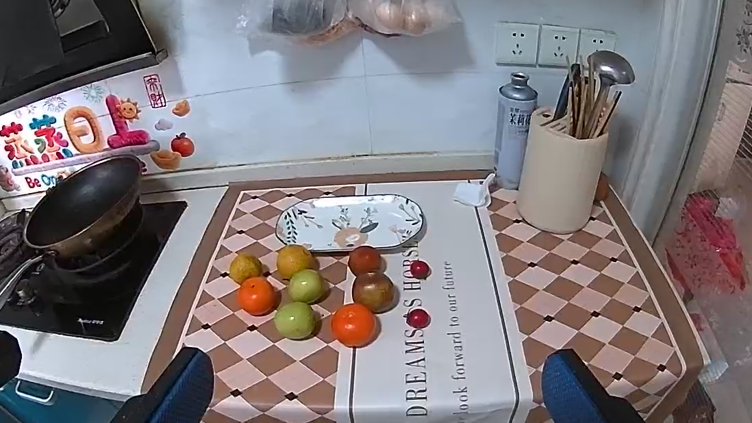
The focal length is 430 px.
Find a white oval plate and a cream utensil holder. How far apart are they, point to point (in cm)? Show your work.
White oval plate: at (331, 224), depth ≈ 82.6 cm
Cream utensil holder: at (563, 168), depth ≈ 68.1 cm
Offset in the image plane ≈ 42.3 cm
Depth offset = 82.6 − 68.1 = 14.5 cm
Distance = √(offset in the image plane² + depth offset²) = √(42.3² + 14.5²) = 44.7 cm
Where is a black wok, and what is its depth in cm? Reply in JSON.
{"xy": [83, 209], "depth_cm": 81.9}
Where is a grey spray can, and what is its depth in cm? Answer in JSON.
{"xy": [517, 100], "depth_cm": 76.1}
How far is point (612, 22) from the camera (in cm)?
70.5
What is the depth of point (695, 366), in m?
0.51
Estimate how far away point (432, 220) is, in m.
0.83
